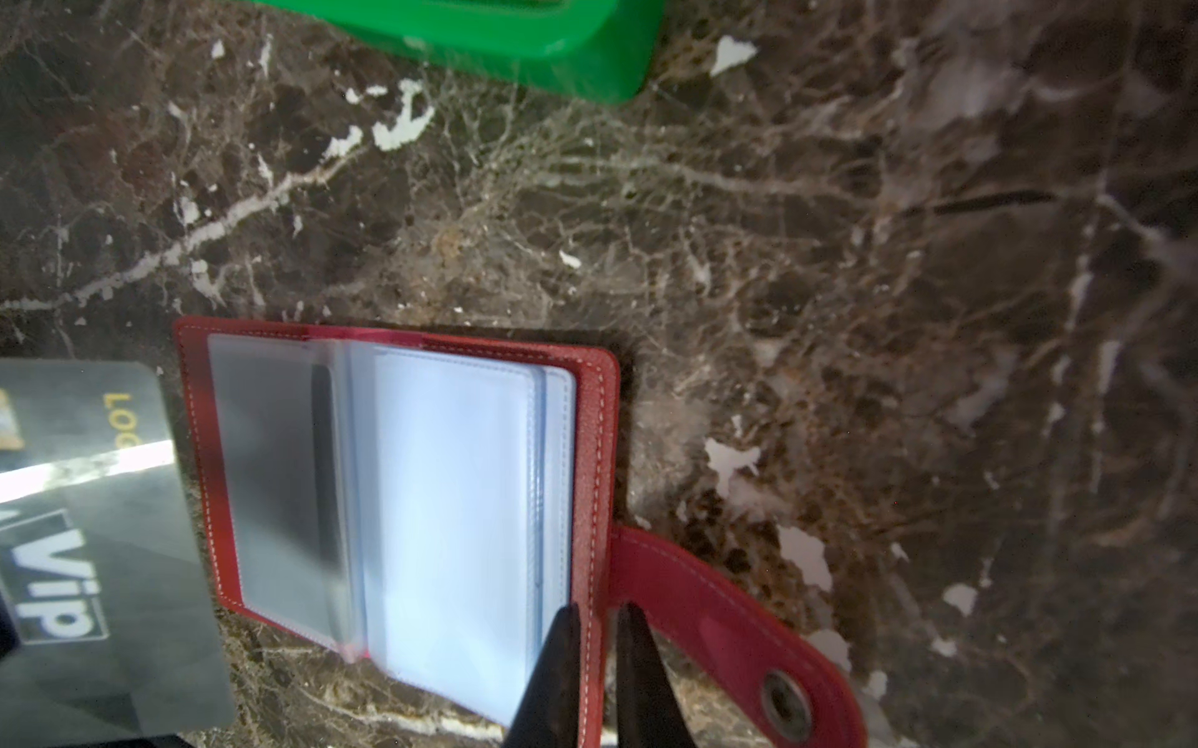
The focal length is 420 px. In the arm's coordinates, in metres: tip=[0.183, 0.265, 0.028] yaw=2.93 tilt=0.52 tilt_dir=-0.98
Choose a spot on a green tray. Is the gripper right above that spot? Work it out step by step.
Green tray: pixel (546, 32)
Where the gripper would land: (606, 600)
Gap right in the image ~ 0.004 m
Gap up in the image ~ 0.100 m
Image right, in the arm's axes = (cos(yaw), sin(yaw)) = (cos(2.93), sin(2.93)) = (-0.978, 0.210)
Image up, in the arm's axes = (-sin(yaw), cos(yaw)) = (-0.210, -0.978)
Move = gap right * image right + gap up * image up = 0.004 * (-0.978, 0.210) + 0.100 * (-0.210, -0.978) = (-0.025, -0.097) m
New position = tip + move = (0.183, 0.265) + (-0.025, -0.097) = (0.158, 0.168) m
Length of the move = sqrt((-0.025)**2 + (-0.097)**2) = 0.100 m
Lined up (within 0.02 m)? 0.100 >= 0.02, so no
